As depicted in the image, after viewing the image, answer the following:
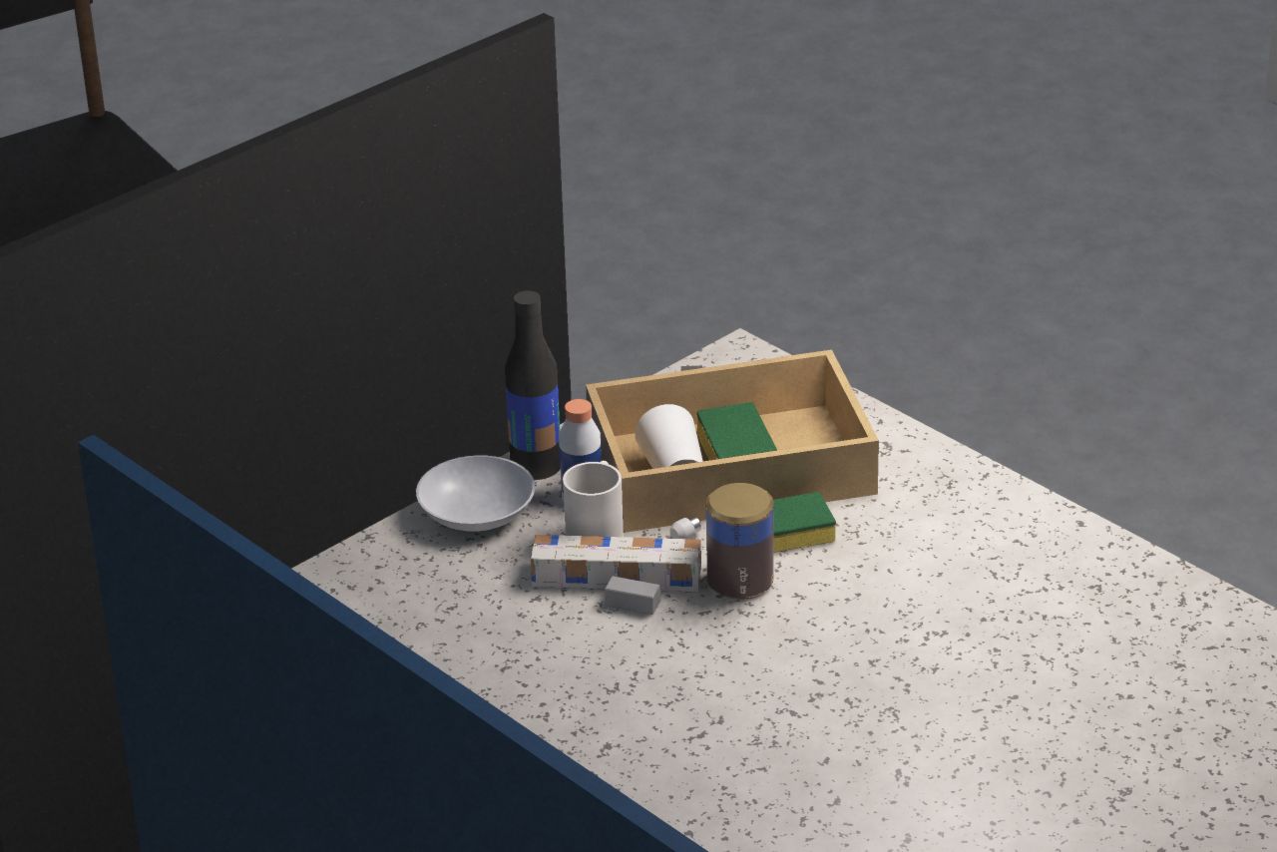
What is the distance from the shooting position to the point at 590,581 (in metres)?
3.363

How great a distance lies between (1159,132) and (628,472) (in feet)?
9.783

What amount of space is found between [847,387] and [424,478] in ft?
1.659

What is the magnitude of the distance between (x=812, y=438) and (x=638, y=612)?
389 mm

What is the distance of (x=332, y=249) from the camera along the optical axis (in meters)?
3.750

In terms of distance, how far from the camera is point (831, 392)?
142.44 inches

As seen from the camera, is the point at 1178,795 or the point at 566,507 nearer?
the point at 1178,795

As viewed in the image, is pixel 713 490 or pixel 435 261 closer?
pixel 713 490

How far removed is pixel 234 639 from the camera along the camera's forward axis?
3.049 metres

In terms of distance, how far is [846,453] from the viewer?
11.368ft

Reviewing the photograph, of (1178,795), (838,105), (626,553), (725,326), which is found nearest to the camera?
(1178,795)

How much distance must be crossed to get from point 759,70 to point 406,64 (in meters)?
0.752

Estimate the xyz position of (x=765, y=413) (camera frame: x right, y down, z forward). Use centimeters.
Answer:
(15.3, -1.5, 364.5)

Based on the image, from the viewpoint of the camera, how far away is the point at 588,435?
3.448 m

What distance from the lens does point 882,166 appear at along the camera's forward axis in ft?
19.838

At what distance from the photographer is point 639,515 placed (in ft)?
11.313

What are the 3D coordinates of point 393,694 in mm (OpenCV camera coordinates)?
(-230, 252, 2848)
